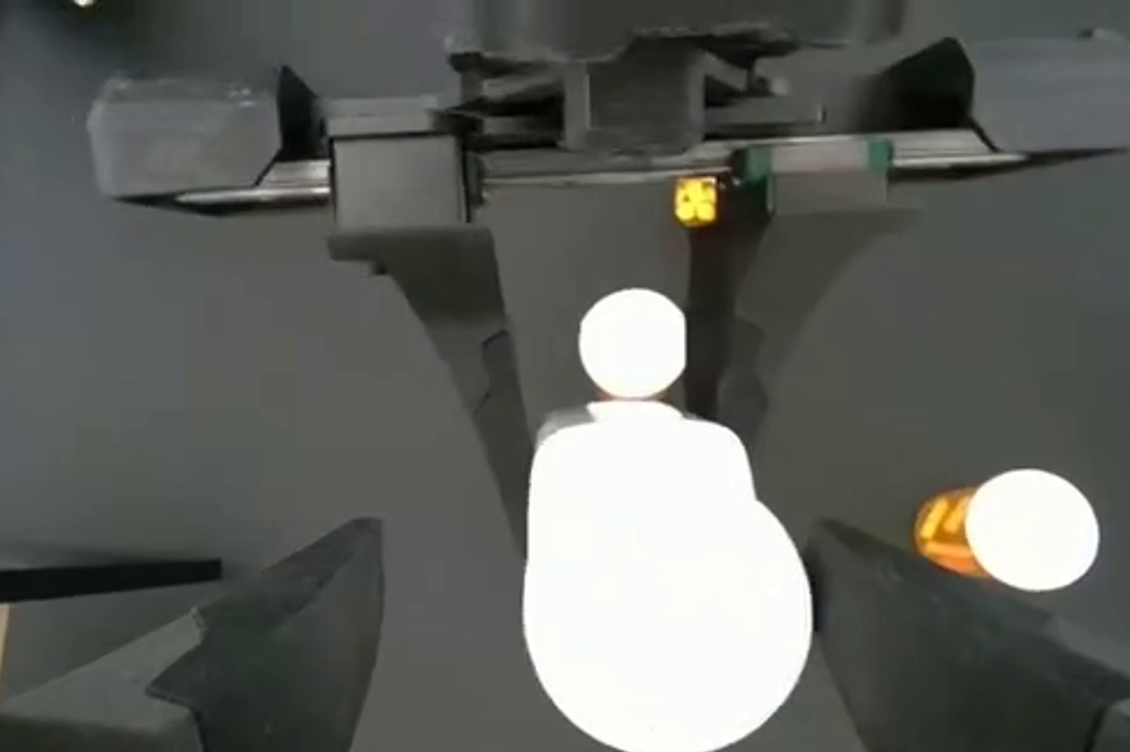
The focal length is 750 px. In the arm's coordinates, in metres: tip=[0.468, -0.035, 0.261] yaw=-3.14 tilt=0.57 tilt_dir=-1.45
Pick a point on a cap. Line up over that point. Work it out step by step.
Cap: at (667, 590)
Where the gripper would land: (595, 556)
Offset right in the picture ≈ 0.009 m
Offset up in the picture ≈ -0.005 m
Picture right, in the arm's axes = (cos(yaw), sin(yaw)) = (cos(-3.14), sin(-3.14)) = (-1.000, -0.002)
Picture up, in the arm's axes = (-sin(yaw), cos(yaw)) = (0.002, -1.000)
Move = offset right × picture right + offset up × picture up = 0.009 × (-1.000, -0.002) + (-0.005) × (0.002, -1.000) = (-0.009, 0.005) m
New position = tip + move = (0.468, -0.035) + (-0.009, 0.005) = (0.459, -0.030) m
Distance to move = √((-0.009)² + 0.005²) = 0.010 m
Lined up to begin with (within 0.02 m)? 0.010 < 0.02, so yes
